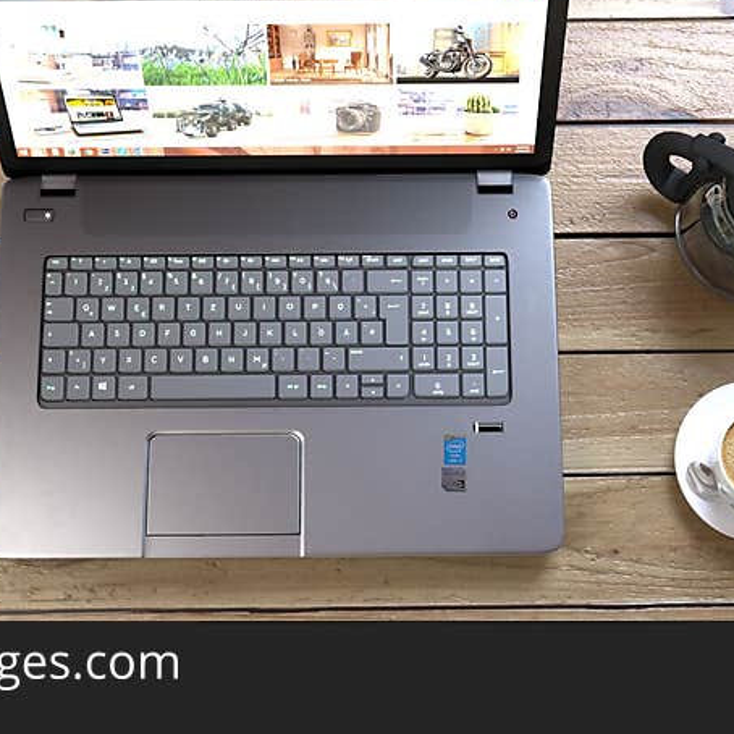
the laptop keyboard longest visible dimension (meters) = 0.330
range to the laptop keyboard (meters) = 1.157
